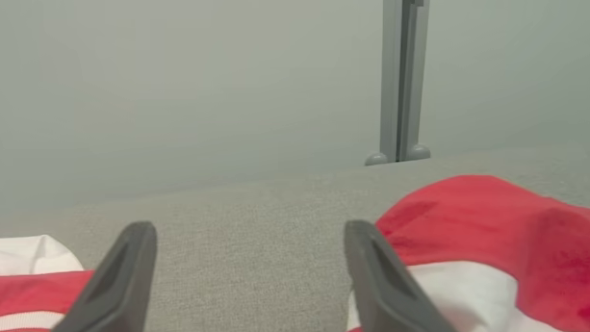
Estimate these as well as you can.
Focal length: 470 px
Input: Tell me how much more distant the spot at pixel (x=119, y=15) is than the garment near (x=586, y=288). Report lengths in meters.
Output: 0.452 m
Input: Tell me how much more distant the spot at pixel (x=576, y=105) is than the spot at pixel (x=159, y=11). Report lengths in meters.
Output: 0.181 m
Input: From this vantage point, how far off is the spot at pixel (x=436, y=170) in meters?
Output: 0.448 m
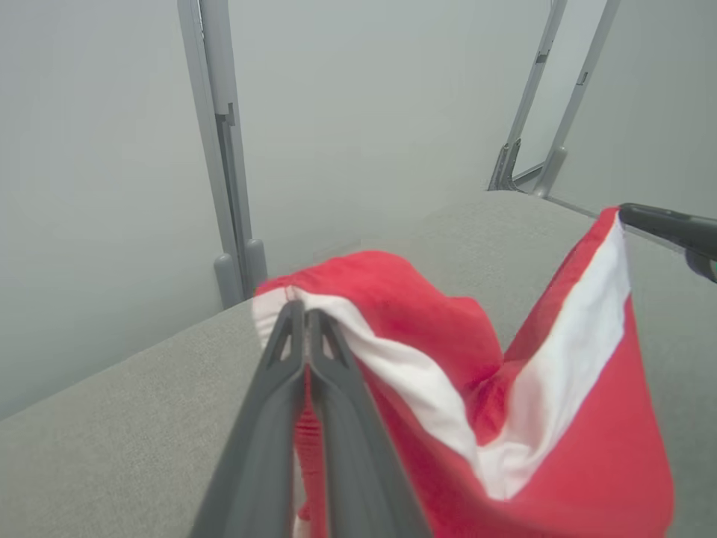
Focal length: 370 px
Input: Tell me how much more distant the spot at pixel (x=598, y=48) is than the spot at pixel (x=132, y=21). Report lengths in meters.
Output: 0.639 m
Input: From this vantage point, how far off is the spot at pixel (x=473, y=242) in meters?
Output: 0.543 m
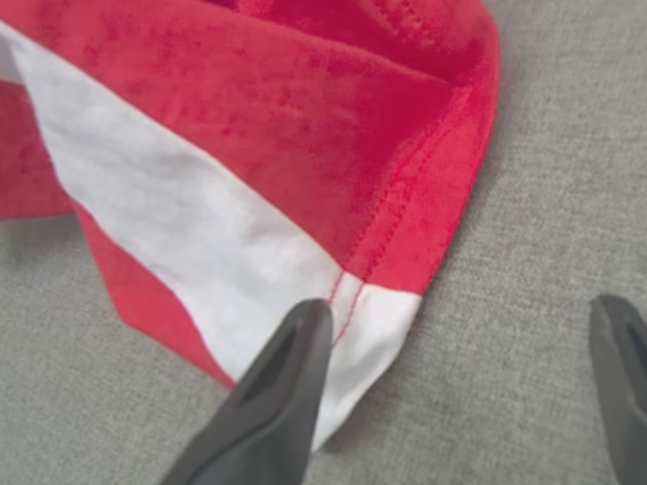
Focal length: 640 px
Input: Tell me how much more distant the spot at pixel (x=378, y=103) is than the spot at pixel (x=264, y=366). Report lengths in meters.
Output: 0.032 m
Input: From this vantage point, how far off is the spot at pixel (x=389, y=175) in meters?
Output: 0.124 m
